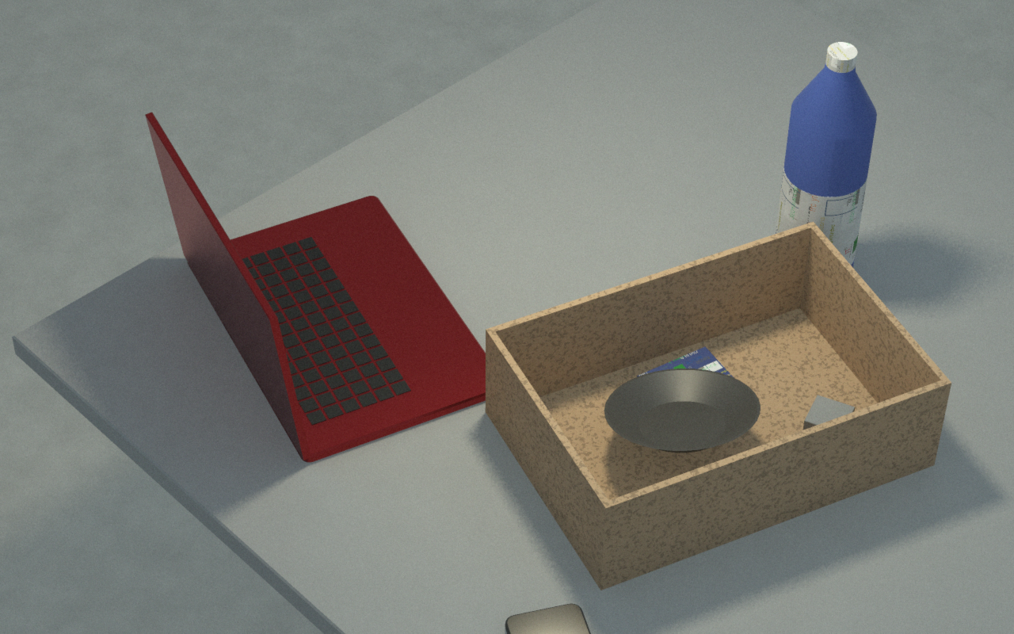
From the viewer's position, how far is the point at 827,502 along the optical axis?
224.6cm

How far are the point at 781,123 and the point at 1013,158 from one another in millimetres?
272

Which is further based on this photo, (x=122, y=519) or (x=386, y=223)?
(x=122, y=519)

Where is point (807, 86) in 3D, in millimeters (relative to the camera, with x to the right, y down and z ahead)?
(308, -235, 2314)

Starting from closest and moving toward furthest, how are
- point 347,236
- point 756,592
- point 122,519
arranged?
point 756,592 < point 347,236 < point 122,519

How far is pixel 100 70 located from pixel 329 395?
5.413 ft

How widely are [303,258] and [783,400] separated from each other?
0.548m

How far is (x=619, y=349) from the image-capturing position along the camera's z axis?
2.356 metres

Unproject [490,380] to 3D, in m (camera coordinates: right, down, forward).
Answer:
(-0.016, 0.065, 2.289)

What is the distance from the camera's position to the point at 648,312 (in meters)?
2.339

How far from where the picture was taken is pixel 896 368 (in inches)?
90.02

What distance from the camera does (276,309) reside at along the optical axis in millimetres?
2425

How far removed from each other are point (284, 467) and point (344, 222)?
361 millimetres

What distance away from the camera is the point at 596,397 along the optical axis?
2.350m

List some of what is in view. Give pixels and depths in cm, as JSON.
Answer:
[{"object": "plate", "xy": [682, 410], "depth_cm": 228.6}, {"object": "bottle", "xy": [829, 153], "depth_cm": 230.8}]

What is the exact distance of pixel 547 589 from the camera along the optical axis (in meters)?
2.171

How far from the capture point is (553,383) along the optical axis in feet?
7.694

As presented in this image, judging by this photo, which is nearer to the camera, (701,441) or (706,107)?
(701,441)
